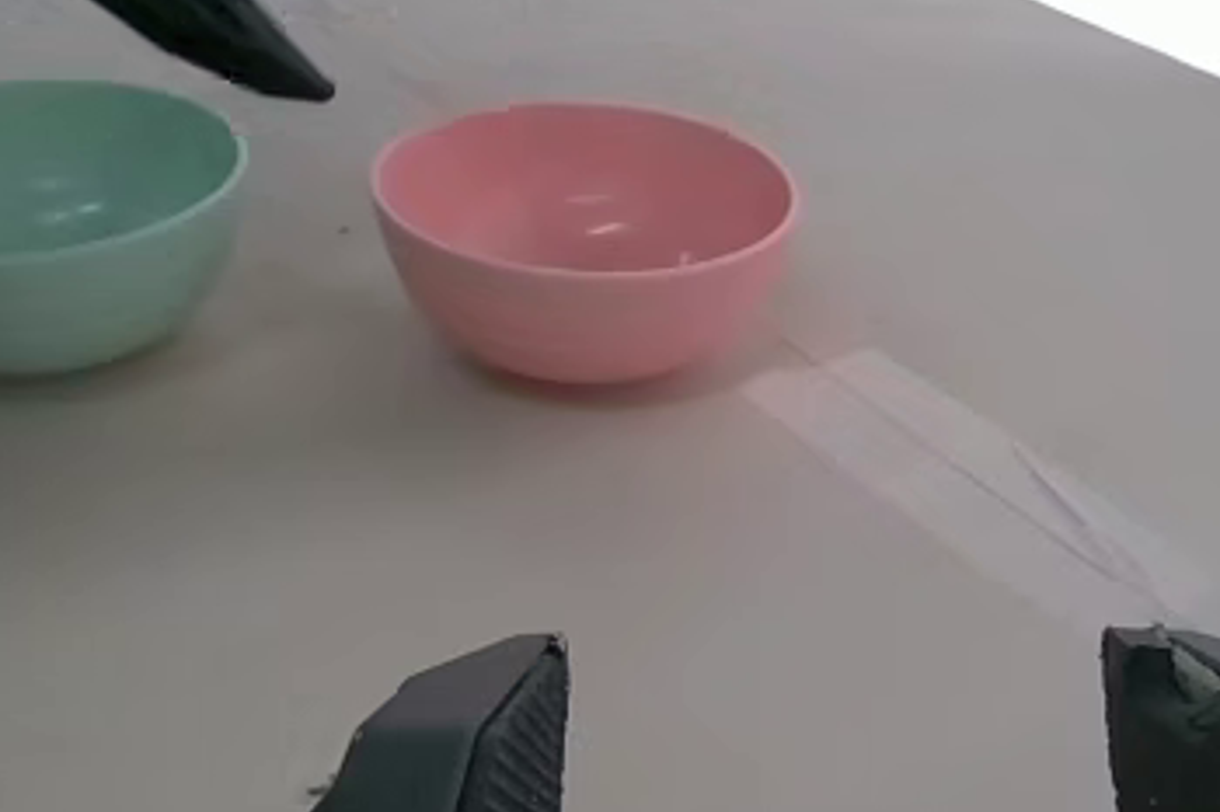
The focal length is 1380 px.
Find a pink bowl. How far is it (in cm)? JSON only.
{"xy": [587, 245], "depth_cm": 47.5}
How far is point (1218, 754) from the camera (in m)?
0.078
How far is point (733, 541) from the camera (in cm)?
37.2
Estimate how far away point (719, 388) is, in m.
0.431
